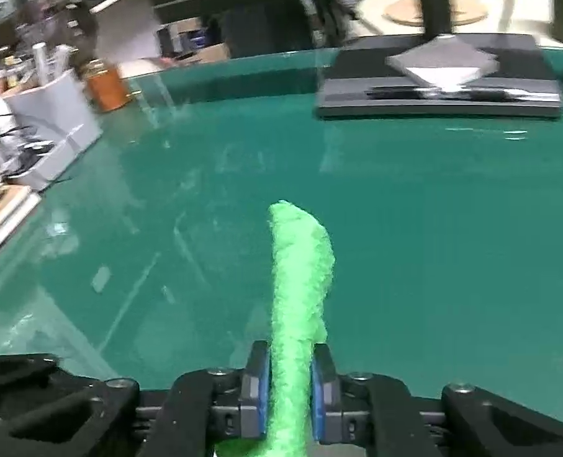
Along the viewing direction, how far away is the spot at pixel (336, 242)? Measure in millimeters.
The depth is 285 mm.
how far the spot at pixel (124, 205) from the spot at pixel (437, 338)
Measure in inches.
10.9 in
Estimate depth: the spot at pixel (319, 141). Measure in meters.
Looks like 0.379 m.
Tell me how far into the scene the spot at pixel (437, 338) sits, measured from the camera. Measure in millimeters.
The depth is 217 mm.
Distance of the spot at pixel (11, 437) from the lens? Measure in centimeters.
I'd say 6.1 cm.
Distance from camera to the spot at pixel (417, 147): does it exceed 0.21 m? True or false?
True
